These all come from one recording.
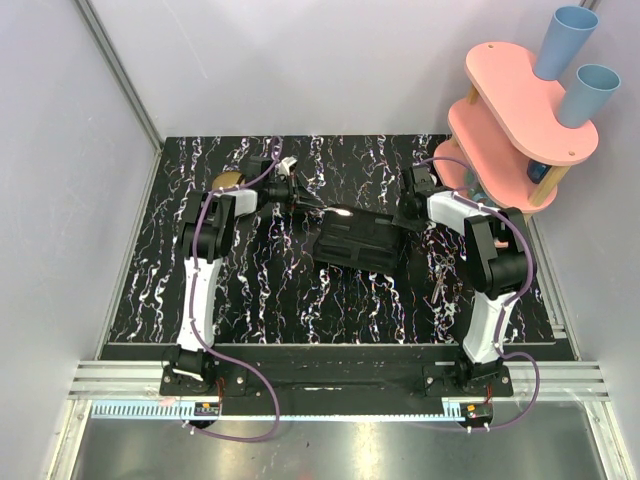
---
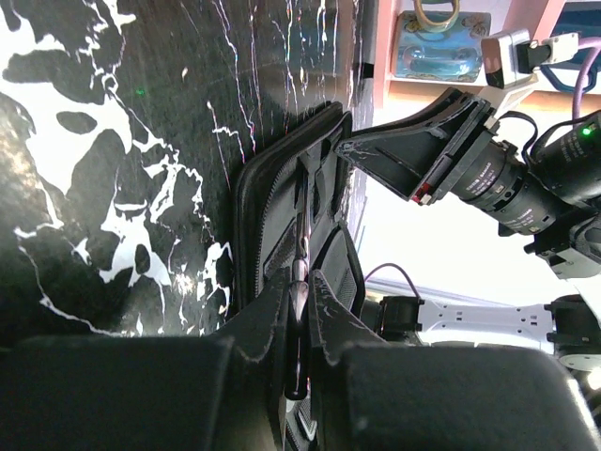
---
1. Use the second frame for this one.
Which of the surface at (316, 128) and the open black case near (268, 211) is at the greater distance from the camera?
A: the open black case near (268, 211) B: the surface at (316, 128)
B: the surface at (316, 128)
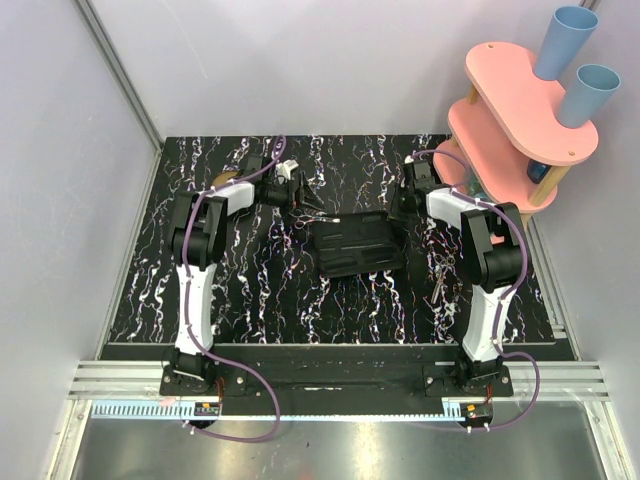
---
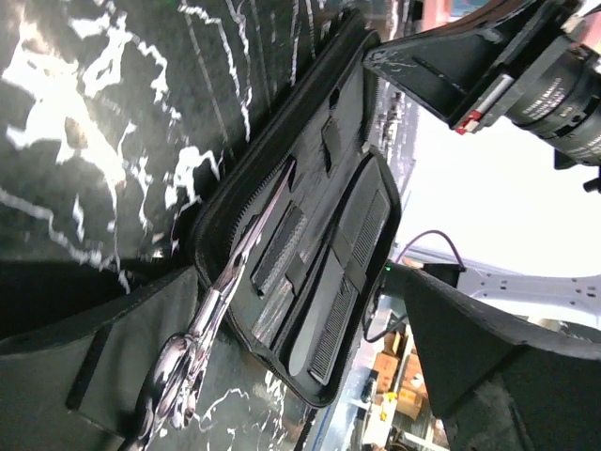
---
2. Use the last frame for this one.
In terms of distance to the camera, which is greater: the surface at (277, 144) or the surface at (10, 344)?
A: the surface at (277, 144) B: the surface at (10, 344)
A: the surface at (277, 144)
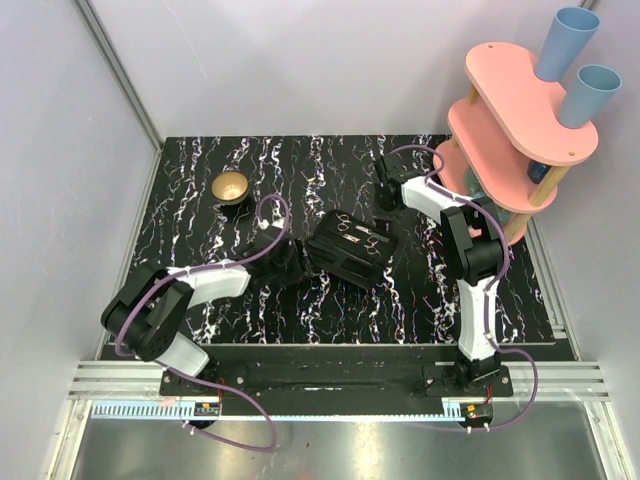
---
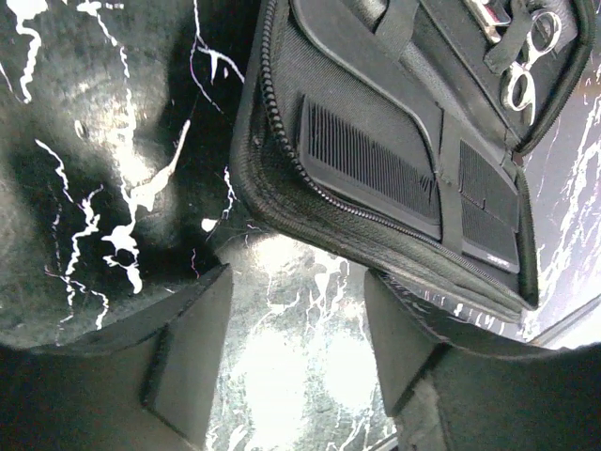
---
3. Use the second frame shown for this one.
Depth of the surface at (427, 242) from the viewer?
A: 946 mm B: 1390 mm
A: 946 mm
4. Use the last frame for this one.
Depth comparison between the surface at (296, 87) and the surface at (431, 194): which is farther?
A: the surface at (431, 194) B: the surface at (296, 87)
A: the surface at (431, 194)
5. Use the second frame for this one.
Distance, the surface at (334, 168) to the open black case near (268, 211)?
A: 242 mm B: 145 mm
B: 145 mm
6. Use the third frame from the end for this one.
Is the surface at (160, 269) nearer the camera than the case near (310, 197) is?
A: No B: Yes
B: Yes
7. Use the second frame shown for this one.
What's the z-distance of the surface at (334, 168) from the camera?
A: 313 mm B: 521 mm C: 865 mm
A: 313 mm
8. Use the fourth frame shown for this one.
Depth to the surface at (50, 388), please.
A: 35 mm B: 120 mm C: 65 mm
C: 65 mm
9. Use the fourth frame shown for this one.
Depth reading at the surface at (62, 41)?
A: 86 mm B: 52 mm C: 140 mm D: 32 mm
A: 86 mm
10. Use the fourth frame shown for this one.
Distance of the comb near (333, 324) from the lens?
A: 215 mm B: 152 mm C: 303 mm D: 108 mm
C: 303 mm
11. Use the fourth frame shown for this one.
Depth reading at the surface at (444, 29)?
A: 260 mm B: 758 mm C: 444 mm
A: 260 mm
